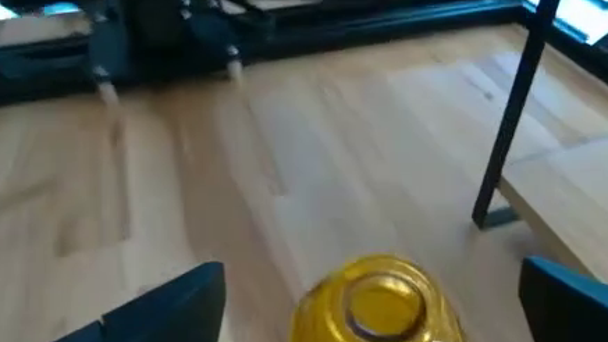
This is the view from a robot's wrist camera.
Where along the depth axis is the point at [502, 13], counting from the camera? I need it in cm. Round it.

48 cm.

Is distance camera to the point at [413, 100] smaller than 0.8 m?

Yes.

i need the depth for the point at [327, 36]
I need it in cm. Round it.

44 cm.

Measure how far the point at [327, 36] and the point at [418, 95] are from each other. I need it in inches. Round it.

4 in.

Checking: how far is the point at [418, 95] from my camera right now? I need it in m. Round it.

0.39 m.

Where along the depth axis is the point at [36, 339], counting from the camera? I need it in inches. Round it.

9 in.

